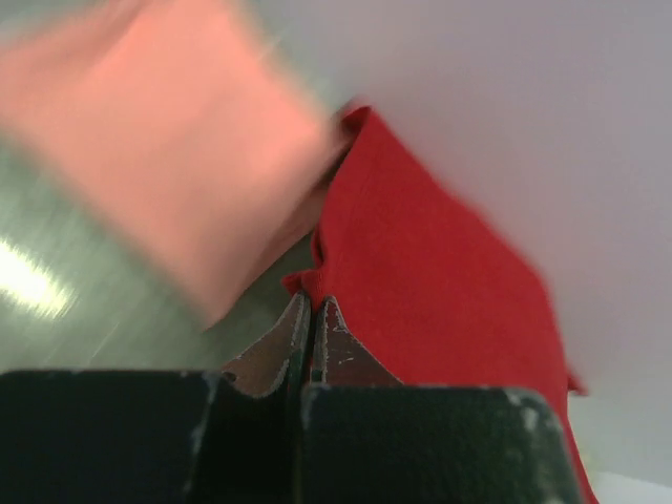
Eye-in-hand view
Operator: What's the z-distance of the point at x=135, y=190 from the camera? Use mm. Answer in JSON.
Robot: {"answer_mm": 307}
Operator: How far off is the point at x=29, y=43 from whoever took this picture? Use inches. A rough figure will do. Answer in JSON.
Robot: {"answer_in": 11}
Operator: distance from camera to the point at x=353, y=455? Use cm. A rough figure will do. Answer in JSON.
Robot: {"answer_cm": 3}
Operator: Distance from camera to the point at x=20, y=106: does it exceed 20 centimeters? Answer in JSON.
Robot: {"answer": true}
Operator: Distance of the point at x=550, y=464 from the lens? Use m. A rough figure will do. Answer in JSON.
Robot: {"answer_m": 0.03}
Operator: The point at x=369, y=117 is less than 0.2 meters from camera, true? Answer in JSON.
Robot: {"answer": false}
